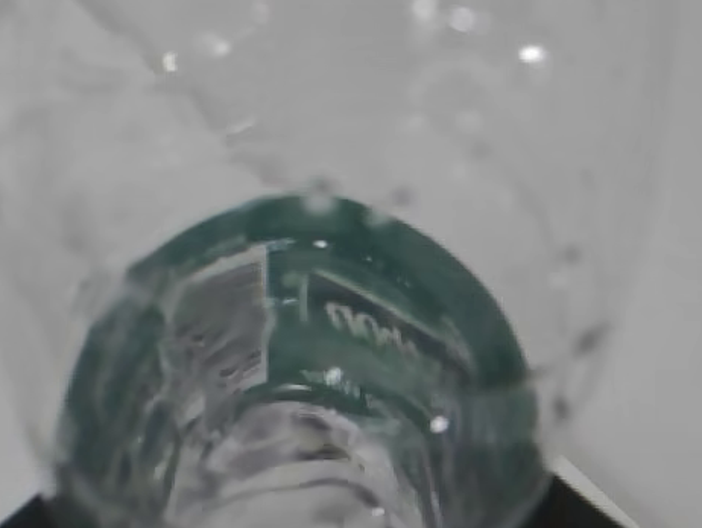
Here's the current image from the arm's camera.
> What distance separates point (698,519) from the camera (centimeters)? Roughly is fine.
48
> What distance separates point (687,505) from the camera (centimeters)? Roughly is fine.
48
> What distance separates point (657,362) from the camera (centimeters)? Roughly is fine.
45
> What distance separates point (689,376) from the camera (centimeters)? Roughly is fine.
45
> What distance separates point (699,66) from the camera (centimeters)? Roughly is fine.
38
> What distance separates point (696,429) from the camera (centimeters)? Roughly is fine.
46
